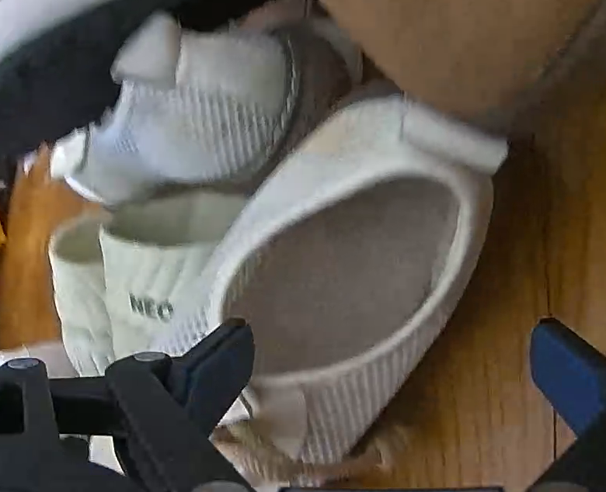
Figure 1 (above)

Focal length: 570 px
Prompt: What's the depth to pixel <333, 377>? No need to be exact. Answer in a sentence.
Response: The camera is 18 cm from pixel <333, 377>.

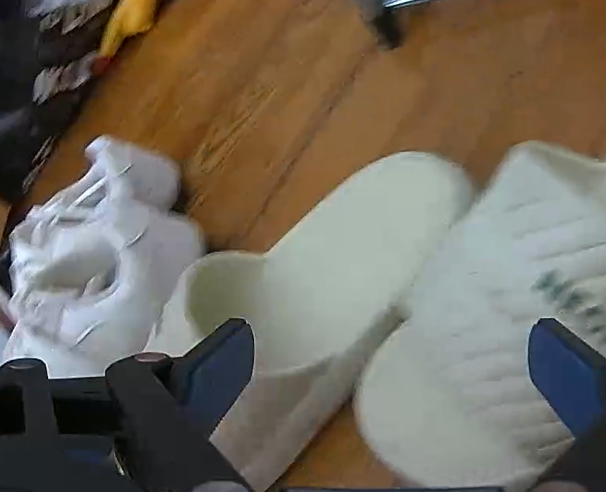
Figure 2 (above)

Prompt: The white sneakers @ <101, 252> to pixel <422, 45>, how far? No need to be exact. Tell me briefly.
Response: Looks like 28 cm.

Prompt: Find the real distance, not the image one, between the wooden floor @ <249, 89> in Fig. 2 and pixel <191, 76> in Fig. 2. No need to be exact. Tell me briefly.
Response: Straight line: 13 cm.

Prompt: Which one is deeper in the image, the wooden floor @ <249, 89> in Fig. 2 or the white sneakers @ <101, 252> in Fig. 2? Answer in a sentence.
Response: The wooden floor sits farther back.

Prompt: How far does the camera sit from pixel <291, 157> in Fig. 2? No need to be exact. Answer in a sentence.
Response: I'd say 42 cm.

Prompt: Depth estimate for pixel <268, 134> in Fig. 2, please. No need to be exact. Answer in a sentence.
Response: The camera is 45 cm from pixel <268, 134> in Fig. 2.

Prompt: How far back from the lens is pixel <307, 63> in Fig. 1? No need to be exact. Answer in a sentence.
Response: I'd estimate 22 cm.

